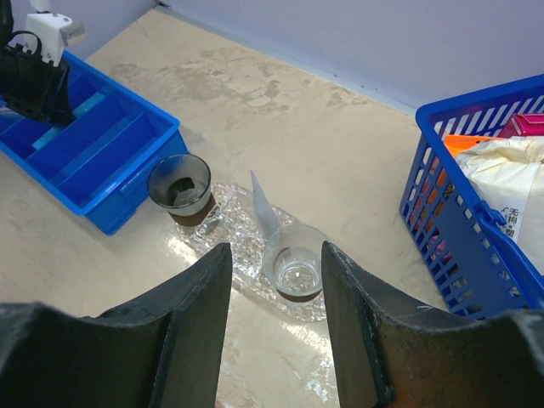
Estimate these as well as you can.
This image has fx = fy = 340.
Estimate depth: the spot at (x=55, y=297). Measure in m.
0.477m

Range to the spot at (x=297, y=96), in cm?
63.7cm

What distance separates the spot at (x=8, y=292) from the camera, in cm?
48.4cm

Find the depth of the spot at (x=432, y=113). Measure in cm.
35.2cm

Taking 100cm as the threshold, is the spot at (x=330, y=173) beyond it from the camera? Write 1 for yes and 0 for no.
0

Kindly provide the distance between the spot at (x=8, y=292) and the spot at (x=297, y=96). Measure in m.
0.569m

